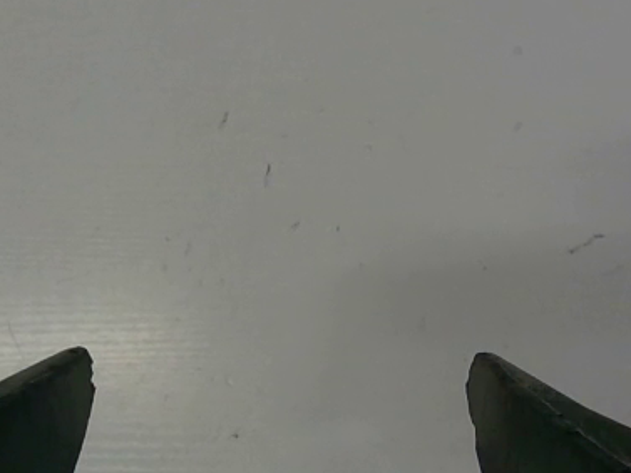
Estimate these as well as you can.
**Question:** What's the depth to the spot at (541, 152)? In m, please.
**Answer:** About 0.312m

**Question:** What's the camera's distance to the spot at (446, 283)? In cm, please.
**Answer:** About 29.7cm

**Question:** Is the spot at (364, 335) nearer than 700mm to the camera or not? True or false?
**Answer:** True

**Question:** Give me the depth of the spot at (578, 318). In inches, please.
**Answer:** About 11.4in

